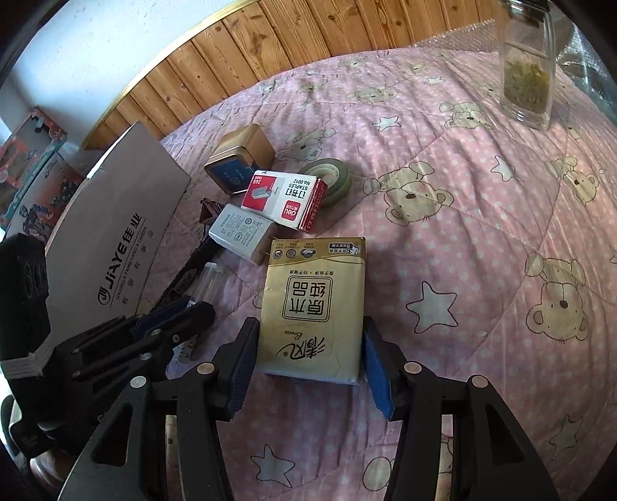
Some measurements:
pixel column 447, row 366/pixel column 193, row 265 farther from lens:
Pixel column 193, row 265.
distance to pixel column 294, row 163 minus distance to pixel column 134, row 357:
11.8 centimeters.
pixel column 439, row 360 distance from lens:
9.8 centimeters.
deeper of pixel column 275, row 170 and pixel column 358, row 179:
Pixel column 275, row 170.
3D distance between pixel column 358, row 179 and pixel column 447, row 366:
14.3 centimeters.
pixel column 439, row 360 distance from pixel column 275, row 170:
20.8 centimeters.
